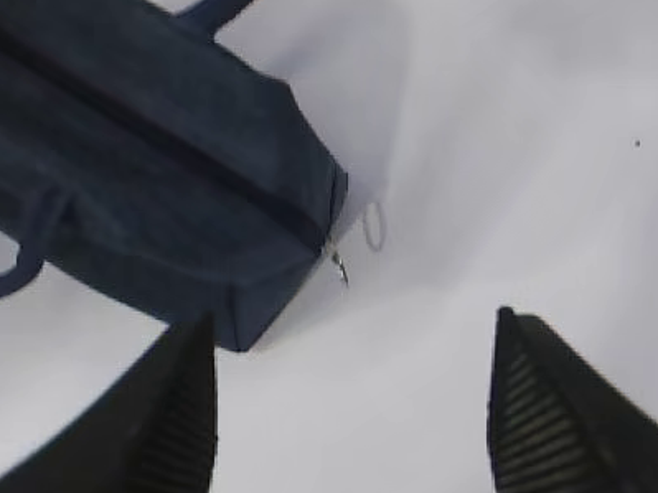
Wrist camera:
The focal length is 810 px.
[INFO] depth to the point at x=305, y=300: 48 cm
[INFO] the point at x=230, y=162 depth estimate: 33 cm
[INFO] farther from lens, the point at x=84, y=159 or the point at x=411, y=101: the point at x=411, y=101
[INFO] the point at x=355, y=381 camera range: 47 cm
[INFO] the point at x=84, y=159 / the point at x=226, y=269 distance: 8 cm
[INFO] the point at x=226, y=269 depth from viewpoint: 35 cm
